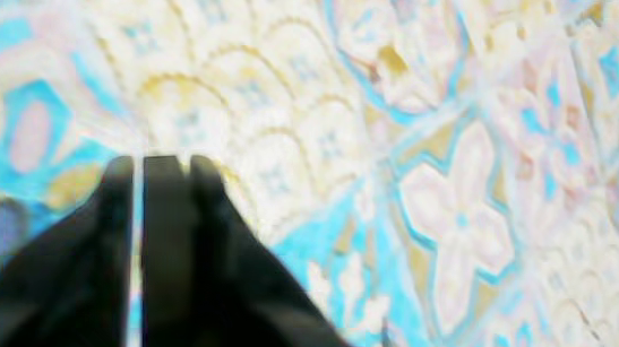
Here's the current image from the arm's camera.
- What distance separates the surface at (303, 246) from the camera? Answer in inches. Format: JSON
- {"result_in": 8.0}
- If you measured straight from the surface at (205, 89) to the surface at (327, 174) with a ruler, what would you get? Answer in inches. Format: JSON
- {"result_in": 2.2}
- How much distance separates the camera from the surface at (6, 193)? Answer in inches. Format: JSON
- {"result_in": 5.1}
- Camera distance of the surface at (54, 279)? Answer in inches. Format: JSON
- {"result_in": 3.1}
